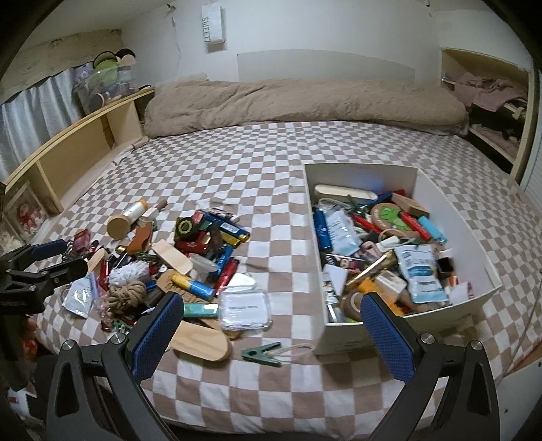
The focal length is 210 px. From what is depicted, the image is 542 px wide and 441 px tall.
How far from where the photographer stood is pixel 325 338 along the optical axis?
185 millimetres

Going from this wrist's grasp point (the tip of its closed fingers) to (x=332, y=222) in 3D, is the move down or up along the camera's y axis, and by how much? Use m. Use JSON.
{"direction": "up", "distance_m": 0.056}

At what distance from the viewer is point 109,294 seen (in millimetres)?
265

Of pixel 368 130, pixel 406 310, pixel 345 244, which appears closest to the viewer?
pixel 406 310

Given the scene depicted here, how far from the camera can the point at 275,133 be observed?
81.9 centimetres

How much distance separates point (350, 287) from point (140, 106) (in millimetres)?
1425

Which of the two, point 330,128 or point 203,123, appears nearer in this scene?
point 330,128

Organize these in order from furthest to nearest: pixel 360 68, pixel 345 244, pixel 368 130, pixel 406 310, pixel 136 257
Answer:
pixel 360 68 → pixel 368 130 → pixel 136 257 → pixel 345 244 → pixel 406 310

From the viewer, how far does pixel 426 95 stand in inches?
29.91

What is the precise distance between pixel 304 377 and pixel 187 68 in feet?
5.142

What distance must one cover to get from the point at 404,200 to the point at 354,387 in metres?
0.342

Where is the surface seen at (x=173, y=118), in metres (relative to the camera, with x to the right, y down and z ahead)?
(-0.540, -0.622, 0.919)

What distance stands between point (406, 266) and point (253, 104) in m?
1.021

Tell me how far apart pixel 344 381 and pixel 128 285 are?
14.18 inches

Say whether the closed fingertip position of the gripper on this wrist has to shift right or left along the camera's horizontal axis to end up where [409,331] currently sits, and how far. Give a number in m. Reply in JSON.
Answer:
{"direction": "right", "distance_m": 0.056}

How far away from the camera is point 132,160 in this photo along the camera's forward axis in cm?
78.8

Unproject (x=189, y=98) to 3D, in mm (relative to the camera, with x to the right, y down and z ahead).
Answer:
(-449, -729, 896)

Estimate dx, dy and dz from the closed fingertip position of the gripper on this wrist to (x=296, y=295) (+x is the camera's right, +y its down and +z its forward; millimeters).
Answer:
(35, 59, 179)

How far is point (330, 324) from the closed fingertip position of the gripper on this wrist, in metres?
0.070

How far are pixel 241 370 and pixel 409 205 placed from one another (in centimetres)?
38.5

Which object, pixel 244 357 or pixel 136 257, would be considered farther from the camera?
pixel 136 257

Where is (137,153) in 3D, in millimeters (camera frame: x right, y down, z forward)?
(-686, -403, 839)

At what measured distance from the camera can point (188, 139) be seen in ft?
2.986

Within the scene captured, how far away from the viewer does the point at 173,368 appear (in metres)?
0.224

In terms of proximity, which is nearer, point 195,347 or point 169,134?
point 195,347

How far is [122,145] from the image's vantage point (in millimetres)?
954

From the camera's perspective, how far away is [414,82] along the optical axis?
0.843m
